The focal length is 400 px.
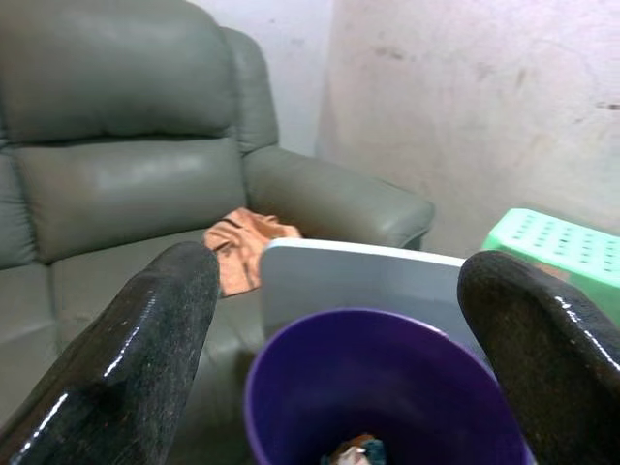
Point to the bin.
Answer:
[377,387]

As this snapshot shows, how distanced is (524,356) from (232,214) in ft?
3.11

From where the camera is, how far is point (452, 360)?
0.49 m

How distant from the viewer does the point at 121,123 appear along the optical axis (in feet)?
2.98

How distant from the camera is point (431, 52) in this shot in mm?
1158

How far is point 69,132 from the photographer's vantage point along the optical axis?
86.4 cm

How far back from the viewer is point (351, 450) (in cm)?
55.2

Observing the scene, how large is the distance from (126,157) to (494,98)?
37.18 inches

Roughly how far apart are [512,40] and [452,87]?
0.19 metres

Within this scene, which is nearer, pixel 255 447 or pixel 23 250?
pixel 255 447

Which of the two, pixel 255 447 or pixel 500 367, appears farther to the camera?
pixel 255 447

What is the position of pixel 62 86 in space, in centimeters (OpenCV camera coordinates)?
(-54.2, -31.1, 83.0)

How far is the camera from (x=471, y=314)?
9.6cm

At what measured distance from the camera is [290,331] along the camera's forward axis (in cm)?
47.6

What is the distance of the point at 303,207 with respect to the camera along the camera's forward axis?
94.6cm

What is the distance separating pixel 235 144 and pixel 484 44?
0.72 meters

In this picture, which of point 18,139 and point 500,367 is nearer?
point 500,367

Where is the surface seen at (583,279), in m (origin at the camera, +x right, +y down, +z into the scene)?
(0.467, 0.083, 0.679)
